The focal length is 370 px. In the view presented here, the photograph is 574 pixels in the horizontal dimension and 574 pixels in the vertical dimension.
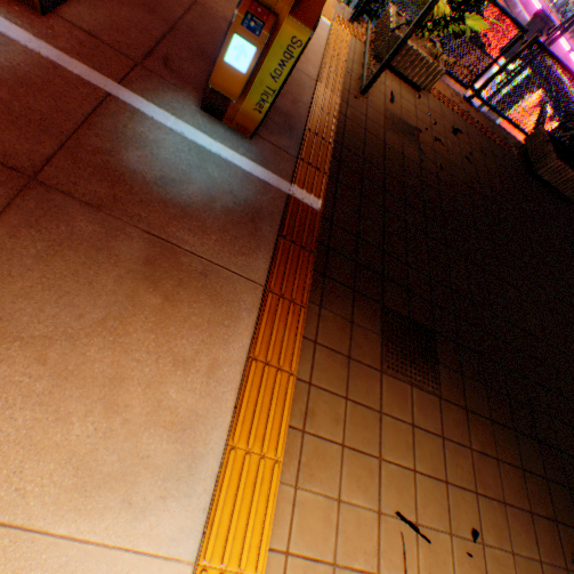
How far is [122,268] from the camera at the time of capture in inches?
80.9

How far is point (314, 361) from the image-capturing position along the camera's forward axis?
2456 millimetres

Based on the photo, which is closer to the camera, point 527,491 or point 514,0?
point 527,491

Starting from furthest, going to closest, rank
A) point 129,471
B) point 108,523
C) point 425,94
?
point 425,94 > point 129,471 > point 108,523

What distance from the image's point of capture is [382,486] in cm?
231

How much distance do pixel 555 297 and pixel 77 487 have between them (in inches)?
215

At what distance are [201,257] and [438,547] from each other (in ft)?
7.59

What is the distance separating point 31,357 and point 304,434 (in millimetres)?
1485

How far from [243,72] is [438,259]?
8.55 feet

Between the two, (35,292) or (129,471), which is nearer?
(129,471)

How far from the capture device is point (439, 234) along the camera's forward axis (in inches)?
160

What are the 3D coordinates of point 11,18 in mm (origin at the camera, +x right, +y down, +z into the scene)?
(-1929, -1883, 2421)

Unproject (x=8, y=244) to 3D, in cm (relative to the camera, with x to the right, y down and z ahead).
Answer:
(-142, -22, 180)

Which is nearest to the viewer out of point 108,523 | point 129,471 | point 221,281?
point 108,523

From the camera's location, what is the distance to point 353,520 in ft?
6.93

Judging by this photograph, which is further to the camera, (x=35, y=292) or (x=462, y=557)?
(x=462, y=557)

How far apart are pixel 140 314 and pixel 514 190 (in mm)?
6132

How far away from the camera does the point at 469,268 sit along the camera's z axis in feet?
13.3

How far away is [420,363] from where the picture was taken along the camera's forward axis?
9.75 feet

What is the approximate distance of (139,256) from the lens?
214 cm

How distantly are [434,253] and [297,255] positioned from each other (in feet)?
5.80

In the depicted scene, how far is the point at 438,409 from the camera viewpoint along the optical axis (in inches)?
112

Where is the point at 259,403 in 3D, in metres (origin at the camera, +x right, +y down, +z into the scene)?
(-0.16, 0.66, 2.11)
